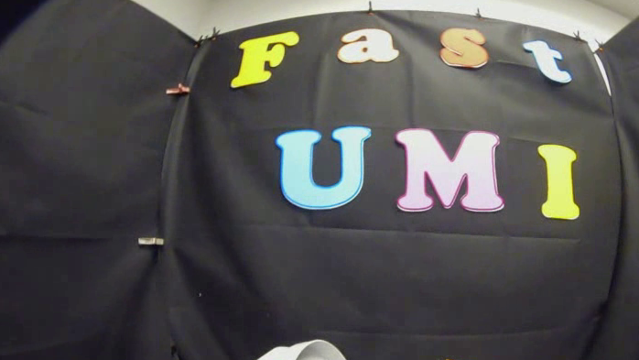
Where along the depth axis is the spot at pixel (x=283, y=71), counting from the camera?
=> The camera is 1.140 m from the spot at pixel (x=283, y=71).
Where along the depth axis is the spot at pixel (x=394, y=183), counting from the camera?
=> The camera is 0.929 m from the spot at pixel (x=394, y=183).
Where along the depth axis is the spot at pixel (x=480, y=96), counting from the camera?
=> The camera is 0.932 m from the spot at pixel (x=480, y=96).
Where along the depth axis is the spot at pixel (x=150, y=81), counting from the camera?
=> The camera is 0.996 m from the spot at pixel (x=150, y=81).
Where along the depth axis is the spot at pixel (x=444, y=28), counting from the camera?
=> The camera is 1.032 m from the spot at pixel (x=444, y=28).
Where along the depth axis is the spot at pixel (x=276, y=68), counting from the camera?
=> The camera is 1.155 m from the spot at pixel (x=276, y=68).
